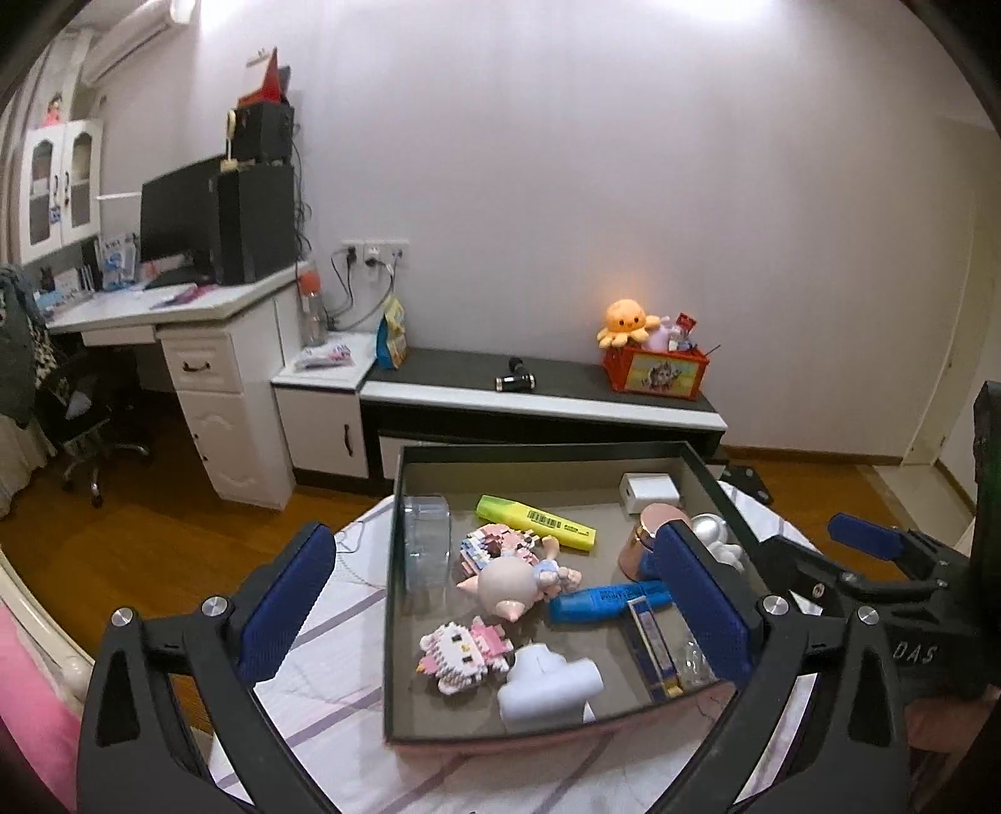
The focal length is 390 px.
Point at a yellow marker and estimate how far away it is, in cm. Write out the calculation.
Pixel: (535, 517)
Edges: (476, 504), (595, 541)
Size in pixels = sqrt((595 - 476)^2 + (541 - 504)^2) = 125 px
Real size: about 10.3 cm
Distance = focal length * real size / size in pixels = 390 * 10.3 / 125 = 32.1 cm
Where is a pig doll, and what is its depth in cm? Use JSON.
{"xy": [520, 580], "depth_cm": 21.9}
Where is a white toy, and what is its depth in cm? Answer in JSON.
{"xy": [551, 686], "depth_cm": 15.9}
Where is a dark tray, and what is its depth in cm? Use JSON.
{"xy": [391, 627], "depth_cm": 18.8}
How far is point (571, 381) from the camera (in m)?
1.238
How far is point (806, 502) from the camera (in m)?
1.334
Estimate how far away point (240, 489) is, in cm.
110.4
